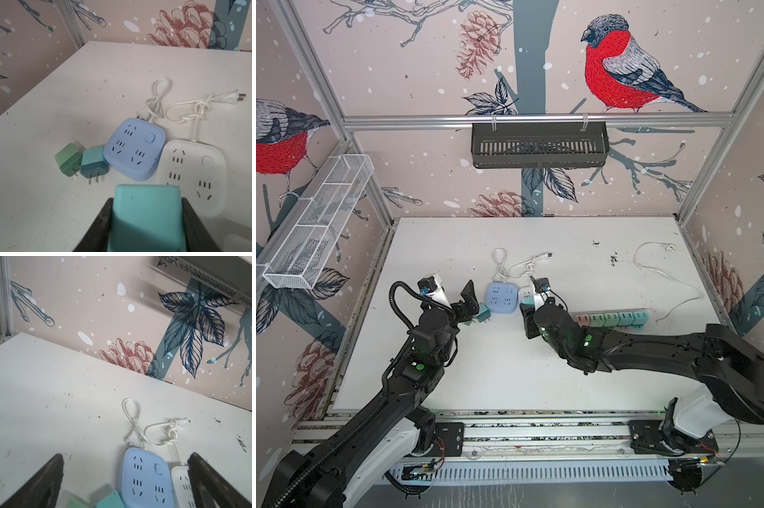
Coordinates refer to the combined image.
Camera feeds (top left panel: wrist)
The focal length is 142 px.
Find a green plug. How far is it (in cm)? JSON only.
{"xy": [67, 162], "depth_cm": 25.5}
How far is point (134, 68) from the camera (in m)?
0.45
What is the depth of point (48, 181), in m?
0.27
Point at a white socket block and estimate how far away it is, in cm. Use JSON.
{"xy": [192, 174], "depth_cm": 20.8}
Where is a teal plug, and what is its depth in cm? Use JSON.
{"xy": [93, 164], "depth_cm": 24.5}
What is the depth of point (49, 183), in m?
0.27
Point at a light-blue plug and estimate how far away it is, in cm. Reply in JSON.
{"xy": [146, 220], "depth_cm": 7.6}
